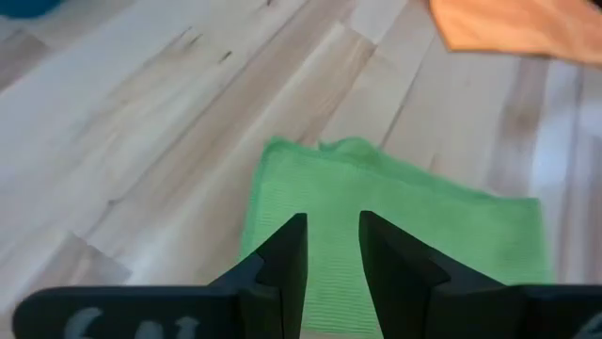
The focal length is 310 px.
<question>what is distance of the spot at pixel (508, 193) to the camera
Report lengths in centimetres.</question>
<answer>roughly 25.3 cm</answer>
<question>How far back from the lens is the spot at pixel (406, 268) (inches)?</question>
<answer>roughly 2.6 in</answer>
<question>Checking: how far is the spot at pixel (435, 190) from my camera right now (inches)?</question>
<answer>roughly 9.3 in</answer>
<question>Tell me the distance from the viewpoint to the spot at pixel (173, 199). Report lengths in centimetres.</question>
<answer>roughly 18.3 cm</answer>
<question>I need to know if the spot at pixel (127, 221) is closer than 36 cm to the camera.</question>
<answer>yes</answer>
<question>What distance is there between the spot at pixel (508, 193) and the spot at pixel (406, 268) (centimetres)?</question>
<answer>roughly 23.9 cm</answer>
